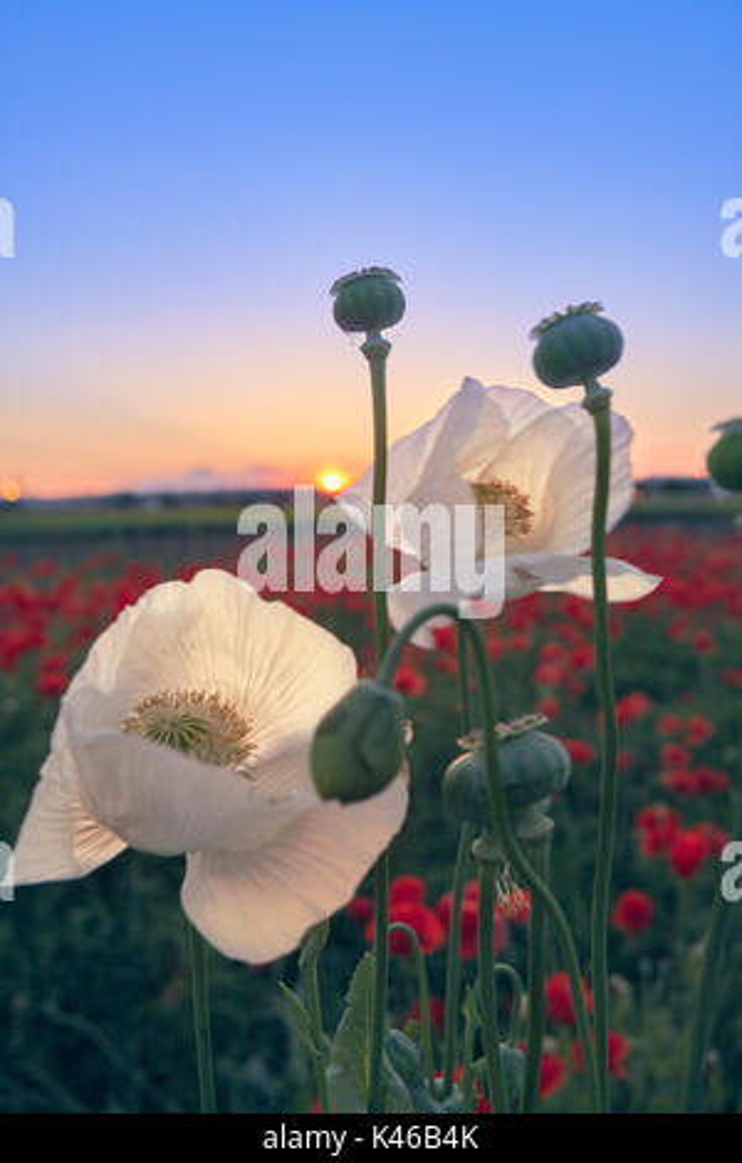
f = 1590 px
Give the 3D distance separating the green seed pod at (x=518, y=770) and the white poppy flower at (x=208, y=763).
a. 10.0 cm
b. 19.8 cm
Answer:
a. 10.0 cm
How far does the white poppy flower at (x=208, y=763) lie from the point of view of this shot?
a. 34.2 cm
b. 23.4 cm
c. 49.9 cm
d. 16.1 cm
Answer:
c. 49.9 cm
Teleop here, how wide is the white poppy flower at (x=208, y=763) so I can set the jaws?
a. 6.1 cm
b. 12.0 cm
Answer:
b. 12.0 cm
The white petal at (x=213, y=659) — how wide is it in reality?
a. 12.4 cm
b. 8.6 cm
c. 6.0 cm
d. 17.8 cm
Answer:
b. 8.6 cm
